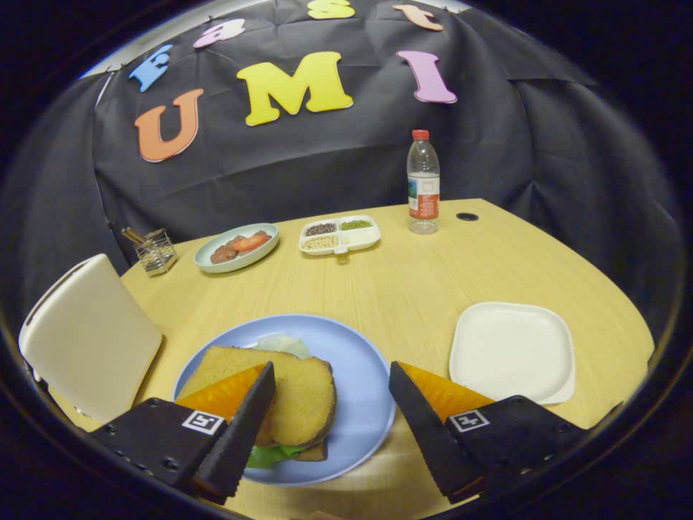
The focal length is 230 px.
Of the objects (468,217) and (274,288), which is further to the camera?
(468,217)

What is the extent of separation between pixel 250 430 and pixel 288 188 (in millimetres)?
748

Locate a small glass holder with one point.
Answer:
(155,250)

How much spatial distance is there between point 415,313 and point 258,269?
0.29 m

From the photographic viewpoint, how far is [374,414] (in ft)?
0.45

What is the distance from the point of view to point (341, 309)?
29.0cm

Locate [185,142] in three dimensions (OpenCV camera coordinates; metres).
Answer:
(-0.563, -0.484, 0.564)

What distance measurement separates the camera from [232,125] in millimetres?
577

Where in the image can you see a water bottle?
[423, 184]

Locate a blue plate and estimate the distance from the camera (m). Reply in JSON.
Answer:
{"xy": [362, 375], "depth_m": 0.176}

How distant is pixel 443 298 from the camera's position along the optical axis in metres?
0.28

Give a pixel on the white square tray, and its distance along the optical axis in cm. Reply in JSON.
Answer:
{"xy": [512, 352], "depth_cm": 17.3}

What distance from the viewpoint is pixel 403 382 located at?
11.6cm

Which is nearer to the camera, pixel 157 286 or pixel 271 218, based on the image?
pixel 157 286

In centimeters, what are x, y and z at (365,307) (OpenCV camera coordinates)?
(2.4, 6.8, 28.8)

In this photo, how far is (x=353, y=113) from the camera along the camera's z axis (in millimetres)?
611

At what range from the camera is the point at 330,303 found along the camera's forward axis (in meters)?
0.30

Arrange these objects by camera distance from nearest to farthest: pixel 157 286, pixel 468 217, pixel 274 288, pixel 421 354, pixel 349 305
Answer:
pixel 421 354
pixel 349 305
pixel 274 288
pixel 157 286
pixel 468 217

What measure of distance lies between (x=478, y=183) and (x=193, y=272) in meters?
0.99

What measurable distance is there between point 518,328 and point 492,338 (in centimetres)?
4.1

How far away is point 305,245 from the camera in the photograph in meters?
0.45

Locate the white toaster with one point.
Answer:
(91, 336)
